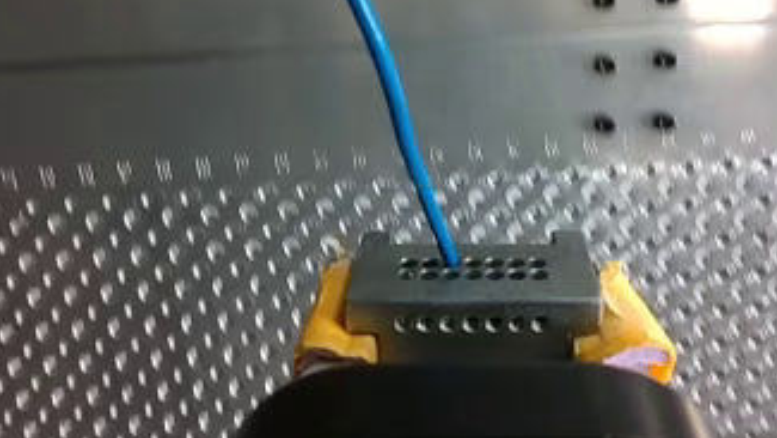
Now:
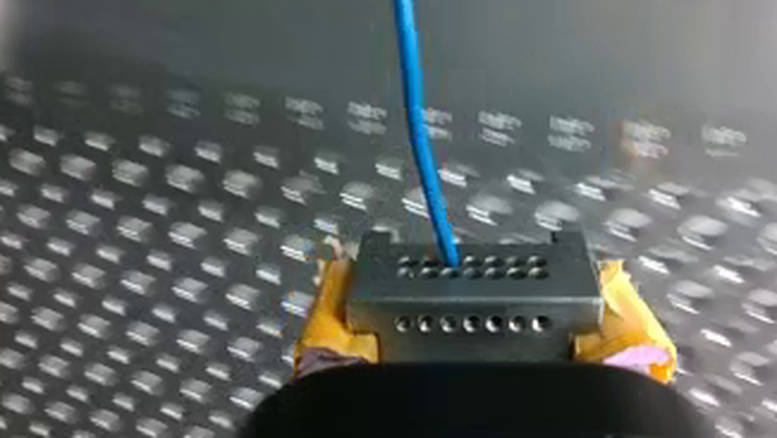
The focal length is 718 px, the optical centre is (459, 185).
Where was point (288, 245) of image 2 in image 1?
[17, 260]
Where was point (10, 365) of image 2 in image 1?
out of view
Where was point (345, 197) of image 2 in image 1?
[47, 225]
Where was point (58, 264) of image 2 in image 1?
out of view
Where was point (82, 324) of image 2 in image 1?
out of view
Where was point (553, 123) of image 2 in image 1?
[157, 167]
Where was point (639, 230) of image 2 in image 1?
[216, 217]
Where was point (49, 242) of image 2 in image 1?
out of view
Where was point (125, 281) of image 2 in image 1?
out of view
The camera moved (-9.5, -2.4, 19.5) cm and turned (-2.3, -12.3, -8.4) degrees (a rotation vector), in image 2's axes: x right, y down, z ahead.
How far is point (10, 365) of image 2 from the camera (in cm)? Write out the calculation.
Match in image 1: out of view, so can't triangulate
Estimated depth: about 27.6 cm
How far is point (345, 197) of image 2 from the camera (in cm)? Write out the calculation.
Match in image 1: (47, 225)
Lens distortion: small
Corrected for the turn = (47, 225) rotated by (2.3, 12.3, 8.4) degrees = (232, 149)
Shift in x = 232 - 345 = -113 px
Pixels from centre = 232 - 459 = -227 px
Depth = (focal length * move right - pixels from centre * move ahead) / shift = (718 * (-9.5) - (-227) * 19.5) / (-113) = (-6821 - (-4426.5)) / (-113) = -2394.5 / (-113) = 21.2 cm
